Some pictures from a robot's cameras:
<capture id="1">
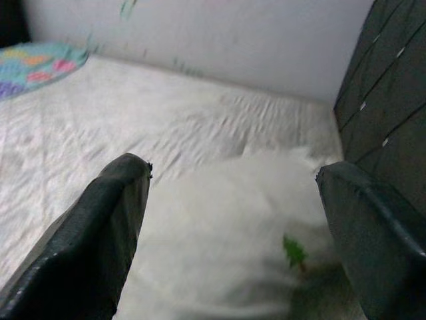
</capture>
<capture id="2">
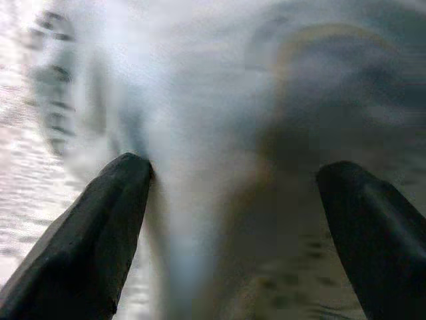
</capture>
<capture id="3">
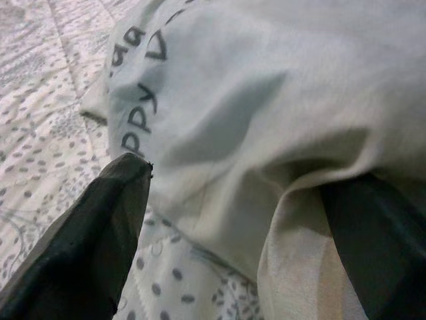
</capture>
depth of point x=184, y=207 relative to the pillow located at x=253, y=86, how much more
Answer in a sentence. It's 3.0 inches deeper.
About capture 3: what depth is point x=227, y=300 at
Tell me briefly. Roughly 7.0 inches.
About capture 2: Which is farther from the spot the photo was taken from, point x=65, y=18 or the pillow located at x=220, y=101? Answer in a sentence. My answer is point x=65, y=18.
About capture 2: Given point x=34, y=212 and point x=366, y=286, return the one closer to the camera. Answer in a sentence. I'd say point x=366, y=286.
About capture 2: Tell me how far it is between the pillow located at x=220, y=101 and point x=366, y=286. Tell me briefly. Around 2.6 inches.
